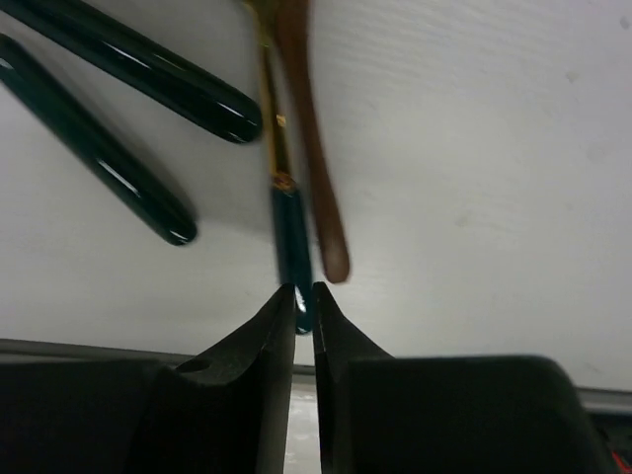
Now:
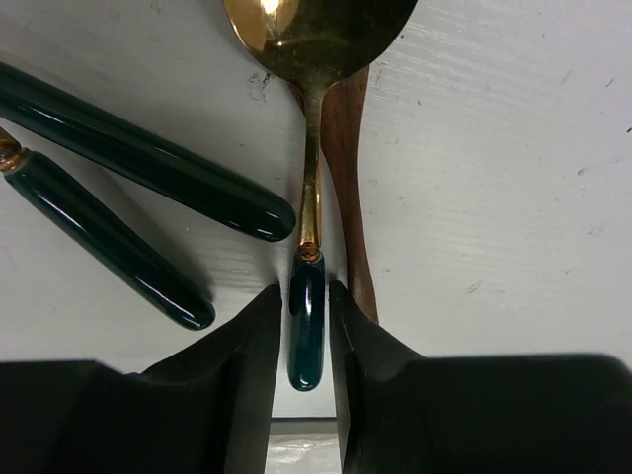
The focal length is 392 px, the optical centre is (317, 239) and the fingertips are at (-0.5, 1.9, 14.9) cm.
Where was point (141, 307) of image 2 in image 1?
[128, 223]
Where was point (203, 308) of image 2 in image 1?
[187, 221]
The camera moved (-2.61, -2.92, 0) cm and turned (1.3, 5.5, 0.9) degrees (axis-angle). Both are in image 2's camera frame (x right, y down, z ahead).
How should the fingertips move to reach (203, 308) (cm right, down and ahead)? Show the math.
Same point in image 1: (187, 221)
Lens distortion: small
Without the rotation = (187, 221) rotated by (-1.3, -5.5, -0.9) degrees = (144, 232)
Shift in y = 232 - 308 = -76 px
Pixels from centre = 232 - 239 = -7 px
Depth = (focal length * move down - pixels from centre * move ahead) / shift = (392 * (-2.92) - (-7) * 0) / (-76) = (-1144.64 - 0) / (-76) = -1144.64 / (-76) = 15.1 cm
Right of the camera = (x - centre x) * depth / focal length = (203 - 317) * 15.1 / 392 = -4.4 cm
Down from the camera = (y - centre y) * depth / focal length = (308 - 239) * 15.1 / 392 = 2.7 cm
Offset = (right, down, depth) - fingertips = (-4.4, 2.7, 15.1) - (-0.5, 1.9, 14.9) = (-3.9, 0.8, 0.2) cm
Between the fingers? maybe
